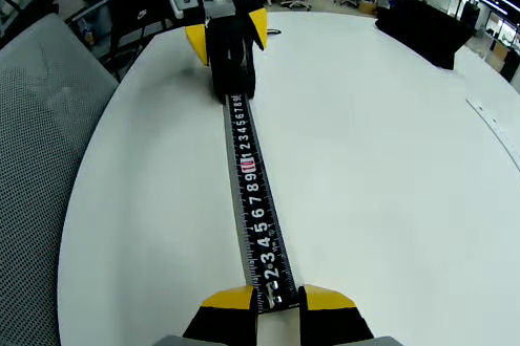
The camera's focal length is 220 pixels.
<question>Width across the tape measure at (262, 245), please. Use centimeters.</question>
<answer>2.7 cm</answer>
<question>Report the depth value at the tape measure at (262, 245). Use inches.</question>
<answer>5.3 in</answer>
